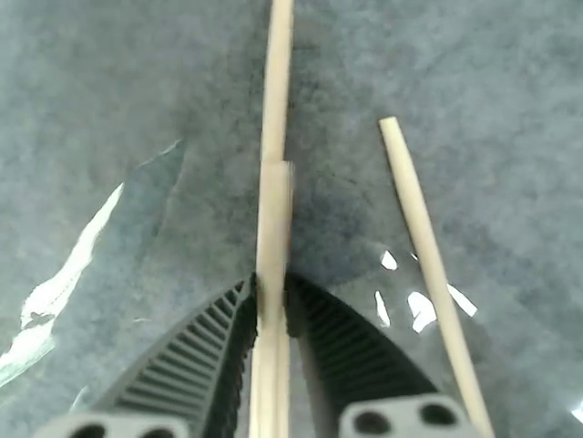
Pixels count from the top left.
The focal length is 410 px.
Operator: the depth at the held chopstick located at (275, 210)?
Robot: about 12.7 cm
Operator: Let me know the depth of the loose chopstick located at (426, 265).
Robot: about 13.0 cm
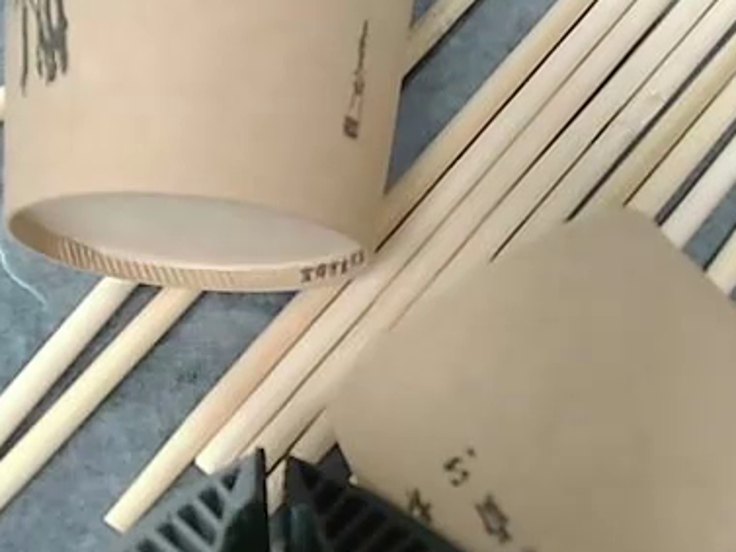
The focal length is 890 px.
Operator: the depth at the point at (151, 170)?
Robot: about 9.3 cm
Operator: Let me know the depth of the bamboo-print cup located at (207, 59).
Robot: about 9.3 cm
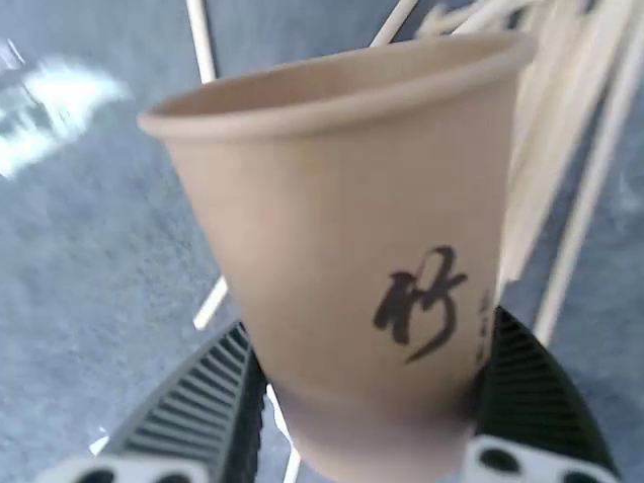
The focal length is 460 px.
Operator: the depth at the point at (112, 175)?
Robot: about 18.1 cm
Operator: Let me know the depth of the point at (126, 410).
Robot: about 22.0 cm
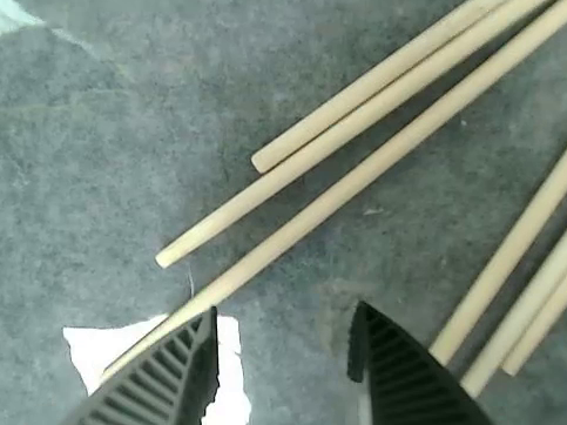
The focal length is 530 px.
Operator: the depth at the grey worktop located at (28, 155)?
Robot: about 12.2 cm
Operator: Let me know the depth of the white scrap located at (228, 403).
Robot: about 14.6 cm
